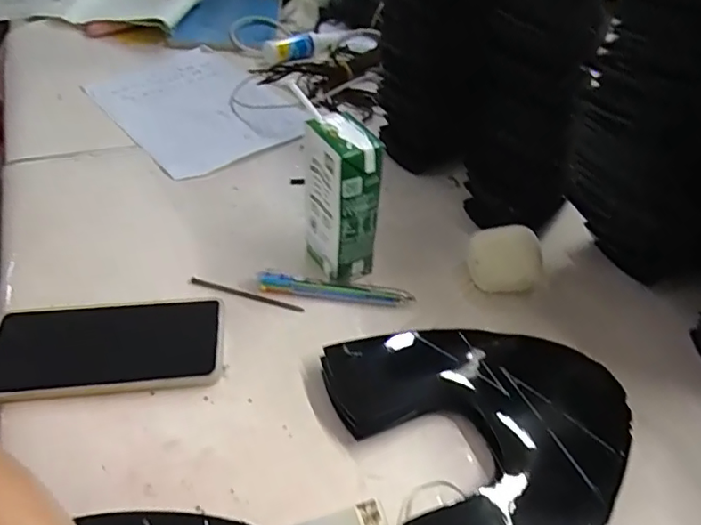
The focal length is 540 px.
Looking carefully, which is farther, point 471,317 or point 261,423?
point 471,317

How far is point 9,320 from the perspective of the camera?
0.410 meters

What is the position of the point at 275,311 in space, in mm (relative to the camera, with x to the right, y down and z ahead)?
(-60, 40, 438)

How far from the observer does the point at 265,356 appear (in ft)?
1.335

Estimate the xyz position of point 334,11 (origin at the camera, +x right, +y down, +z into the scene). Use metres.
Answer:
(-0.025, -0.388, 0.836)

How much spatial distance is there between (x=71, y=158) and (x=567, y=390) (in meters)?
0.528

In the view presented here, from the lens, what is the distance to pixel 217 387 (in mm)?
387

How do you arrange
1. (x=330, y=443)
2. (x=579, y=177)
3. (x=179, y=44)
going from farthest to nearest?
(x=179, y=44) > (x=579, y=177) > (x=330, y=443)

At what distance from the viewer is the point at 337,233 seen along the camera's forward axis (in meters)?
0.426

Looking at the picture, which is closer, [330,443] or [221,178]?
[330,443]

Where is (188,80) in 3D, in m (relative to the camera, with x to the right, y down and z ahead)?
(-0.211, -0.237, 0.709)

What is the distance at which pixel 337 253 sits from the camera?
1.435 feet

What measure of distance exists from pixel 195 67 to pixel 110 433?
0.519 meters

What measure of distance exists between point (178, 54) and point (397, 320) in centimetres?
56.2

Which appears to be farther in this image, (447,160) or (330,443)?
(447,160)

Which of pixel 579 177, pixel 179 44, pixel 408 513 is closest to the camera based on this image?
pixel 408 513

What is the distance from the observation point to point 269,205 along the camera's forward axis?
1.796ft

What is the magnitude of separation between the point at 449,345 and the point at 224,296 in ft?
0.602

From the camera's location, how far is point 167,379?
1.257 ft

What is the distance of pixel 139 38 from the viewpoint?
792 millimetres

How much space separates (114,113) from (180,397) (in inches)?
17.82

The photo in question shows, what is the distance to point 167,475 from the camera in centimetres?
34.1
